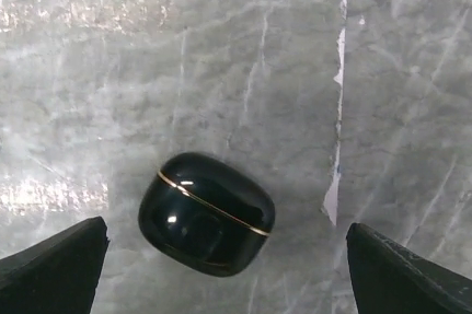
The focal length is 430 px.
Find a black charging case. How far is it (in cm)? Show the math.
Position in the image: (206, 214)
Edge pixels: (151, 184), (261, 246)
Apparent span = √((261 - 151)² + (246 - 184)²) = 126 px
True span ≈ 5.1 cm
Depth = focal length × true span / apparent span = 430 × 5.1 / 126 = 17.4 cm
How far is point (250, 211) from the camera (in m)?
0.173
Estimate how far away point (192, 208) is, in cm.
16.7
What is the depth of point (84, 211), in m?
0.189
